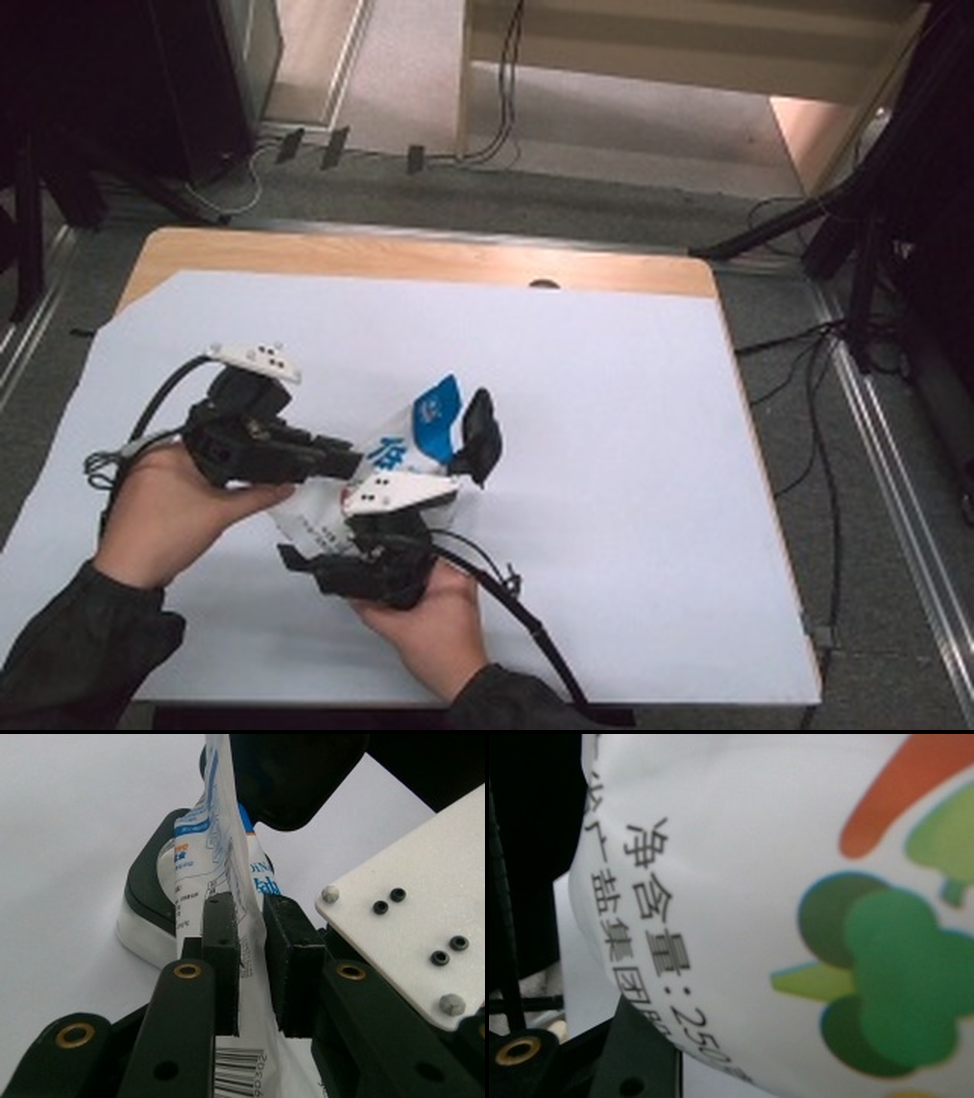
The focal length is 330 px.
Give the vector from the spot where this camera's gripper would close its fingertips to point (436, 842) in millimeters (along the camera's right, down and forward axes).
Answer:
(63, -31, 0)

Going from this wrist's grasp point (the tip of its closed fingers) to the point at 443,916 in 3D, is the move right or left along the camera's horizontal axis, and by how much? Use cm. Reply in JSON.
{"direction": "right", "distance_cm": 5.8}

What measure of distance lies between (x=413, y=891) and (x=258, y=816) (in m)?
0.12

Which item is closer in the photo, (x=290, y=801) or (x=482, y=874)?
(x=482, y=874)

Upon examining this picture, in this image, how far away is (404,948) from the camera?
10.0cm

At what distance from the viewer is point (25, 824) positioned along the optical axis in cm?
22.8

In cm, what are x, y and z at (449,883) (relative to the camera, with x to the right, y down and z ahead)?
(6.3, -1.0, 10.6)

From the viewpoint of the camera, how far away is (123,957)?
0.22 m

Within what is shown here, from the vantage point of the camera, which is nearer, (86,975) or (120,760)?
(86,975)

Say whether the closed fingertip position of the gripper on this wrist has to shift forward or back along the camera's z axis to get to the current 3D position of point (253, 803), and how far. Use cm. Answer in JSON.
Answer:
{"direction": "forward", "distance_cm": 8.3}

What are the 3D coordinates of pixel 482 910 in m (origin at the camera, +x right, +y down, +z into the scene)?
(0.069, -0.002, 0.100)

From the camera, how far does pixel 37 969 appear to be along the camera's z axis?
0.20 meters

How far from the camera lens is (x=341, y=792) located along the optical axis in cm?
41.0

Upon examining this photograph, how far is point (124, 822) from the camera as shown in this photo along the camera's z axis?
0.27 meters

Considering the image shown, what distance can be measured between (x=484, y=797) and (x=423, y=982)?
0.07 m

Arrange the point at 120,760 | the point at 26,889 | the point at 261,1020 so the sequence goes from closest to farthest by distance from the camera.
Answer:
the point at 261,1020
the point at 26,889
the point at 120,760

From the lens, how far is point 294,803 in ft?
0.62

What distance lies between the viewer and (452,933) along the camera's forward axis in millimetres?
99

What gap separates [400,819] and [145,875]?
38.9cm

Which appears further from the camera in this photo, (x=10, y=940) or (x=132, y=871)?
(x=10, y=940)

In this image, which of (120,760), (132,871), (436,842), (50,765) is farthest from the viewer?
(120,760)

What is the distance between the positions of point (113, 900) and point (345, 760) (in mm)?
174

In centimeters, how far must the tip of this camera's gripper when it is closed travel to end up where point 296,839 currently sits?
25.1

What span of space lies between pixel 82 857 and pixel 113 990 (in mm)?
104

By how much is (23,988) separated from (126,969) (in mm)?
63

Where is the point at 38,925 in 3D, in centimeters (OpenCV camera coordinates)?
(-13.5, 0.7, 20.6)

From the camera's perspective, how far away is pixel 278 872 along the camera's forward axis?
314 millimetres
